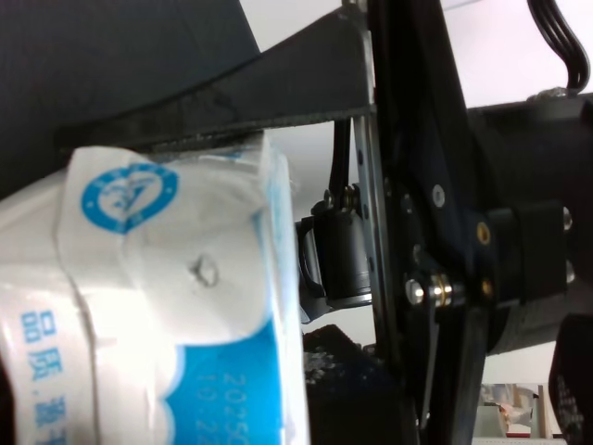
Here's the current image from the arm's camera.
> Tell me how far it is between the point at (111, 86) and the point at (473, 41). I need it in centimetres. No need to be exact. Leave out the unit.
44
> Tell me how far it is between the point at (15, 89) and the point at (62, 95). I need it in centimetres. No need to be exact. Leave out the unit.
4
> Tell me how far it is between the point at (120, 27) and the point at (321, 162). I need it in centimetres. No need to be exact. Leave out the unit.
37
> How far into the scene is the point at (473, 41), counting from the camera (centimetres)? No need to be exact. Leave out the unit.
68
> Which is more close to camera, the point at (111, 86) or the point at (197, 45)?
point at (111, 86)
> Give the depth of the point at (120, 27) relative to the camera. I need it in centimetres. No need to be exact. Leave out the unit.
48
